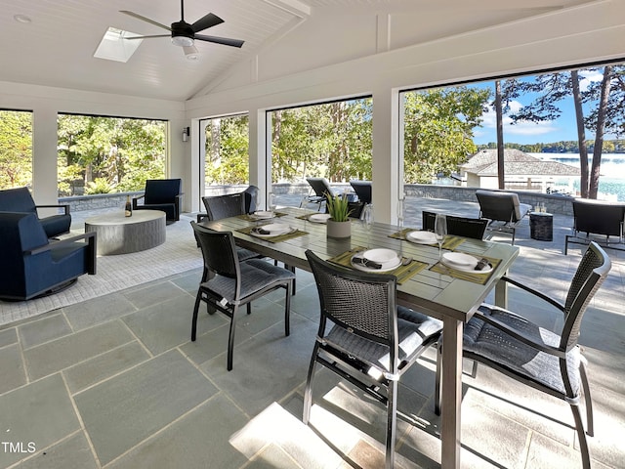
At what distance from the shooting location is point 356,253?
2076 mm

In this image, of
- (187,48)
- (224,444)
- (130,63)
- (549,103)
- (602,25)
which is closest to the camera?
(224,444)

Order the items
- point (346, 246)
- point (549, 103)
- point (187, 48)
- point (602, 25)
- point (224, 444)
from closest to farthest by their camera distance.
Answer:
1. point (224, 444)
2. point (346, 246)
3. point (602, 25)
4. point (187, 48)
5. point (549, 103)

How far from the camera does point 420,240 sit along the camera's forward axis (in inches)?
92.0

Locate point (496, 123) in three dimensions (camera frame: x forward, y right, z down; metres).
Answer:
(8.69, 4.75, -2.86)

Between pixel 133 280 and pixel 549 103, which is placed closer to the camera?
pixel 133 280

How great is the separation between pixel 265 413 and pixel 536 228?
18.7 feet

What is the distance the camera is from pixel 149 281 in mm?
3703

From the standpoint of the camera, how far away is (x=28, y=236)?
288 cm

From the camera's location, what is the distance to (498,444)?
1606 mm

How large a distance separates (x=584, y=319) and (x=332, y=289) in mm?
2599

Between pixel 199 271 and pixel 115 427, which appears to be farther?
pixel 199 271

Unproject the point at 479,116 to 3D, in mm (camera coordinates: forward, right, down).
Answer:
(8906, 4430, -3113)

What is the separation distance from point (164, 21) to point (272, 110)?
213 cm

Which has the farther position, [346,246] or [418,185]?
[418,185]

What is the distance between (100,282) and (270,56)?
454 cm

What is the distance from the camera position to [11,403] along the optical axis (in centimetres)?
186

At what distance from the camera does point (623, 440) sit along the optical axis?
1622 mm

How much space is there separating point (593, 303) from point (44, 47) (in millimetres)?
7797

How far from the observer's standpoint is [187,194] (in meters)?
8.22

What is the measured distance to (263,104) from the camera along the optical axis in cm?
609

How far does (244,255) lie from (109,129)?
7.87 meters

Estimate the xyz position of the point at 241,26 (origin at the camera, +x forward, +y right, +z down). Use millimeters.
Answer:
(5242, -1102, -3231)
